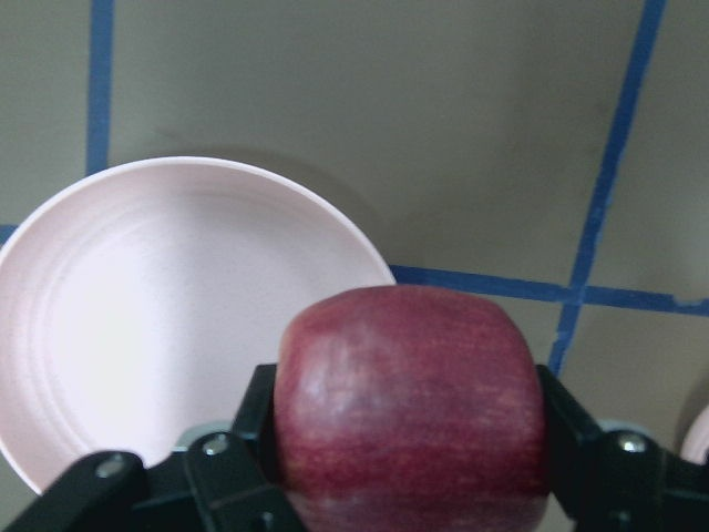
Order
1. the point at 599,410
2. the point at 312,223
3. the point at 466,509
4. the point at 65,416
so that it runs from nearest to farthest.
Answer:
the point at 466,509
the point at 312,223
the point at 65,416
the point at 599,410

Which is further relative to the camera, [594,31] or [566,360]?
[566,360]

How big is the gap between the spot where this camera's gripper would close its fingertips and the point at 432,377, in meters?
0.035

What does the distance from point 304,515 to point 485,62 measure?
20.3cm

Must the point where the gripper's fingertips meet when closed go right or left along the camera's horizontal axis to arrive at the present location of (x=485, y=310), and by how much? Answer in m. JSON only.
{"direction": "right", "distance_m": 0.023}

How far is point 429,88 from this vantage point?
0.238 m

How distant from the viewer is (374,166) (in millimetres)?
246

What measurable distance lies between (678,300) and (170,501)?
26.9 cm

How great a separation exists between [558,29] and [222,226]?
179 mm

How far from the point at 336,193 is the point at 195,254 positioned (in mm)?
73

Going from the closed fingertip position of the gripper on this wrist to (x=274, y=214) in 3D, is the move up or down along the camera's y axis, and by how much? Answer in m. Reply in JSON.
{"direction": "up", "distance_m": 0.061}

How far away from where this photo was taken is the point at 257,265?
0.249 metres

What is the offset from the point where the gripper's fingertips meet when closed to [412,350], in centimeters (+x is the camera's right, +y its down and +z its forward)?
(0.1, -1.7, -2.8)

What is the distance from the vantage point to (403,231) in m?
0.254

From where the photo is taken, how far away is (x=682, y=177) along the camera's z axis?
0.838 ft

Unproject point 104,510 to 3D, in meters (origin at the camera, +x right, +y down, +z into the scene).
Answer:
(-0.047, 0.044, 0.093)

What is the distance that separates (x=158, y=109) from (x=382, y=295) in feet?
0.505

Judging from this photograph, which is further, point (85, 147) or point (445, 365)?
point (85, 147)

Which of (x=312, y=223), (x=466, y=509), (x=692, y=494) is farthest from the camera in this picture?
(x=312, y=223)

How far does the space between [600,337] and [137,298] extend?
0.778ft

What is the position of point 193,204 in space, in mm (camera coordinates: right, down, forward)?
(-78, -27, 237)

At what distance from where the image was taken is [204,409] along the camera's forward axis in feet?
0.872

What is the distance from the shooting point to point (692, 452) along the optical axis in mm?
296

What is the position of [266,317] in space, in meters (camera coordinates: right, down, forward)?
(-0.048, 0.027, 0.256)

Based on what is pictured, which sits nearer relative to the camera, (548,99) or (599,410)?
(548,99)

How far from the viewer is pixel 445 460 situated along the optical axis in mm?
120

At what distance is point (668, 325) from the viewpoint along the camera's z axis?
0.275 meters
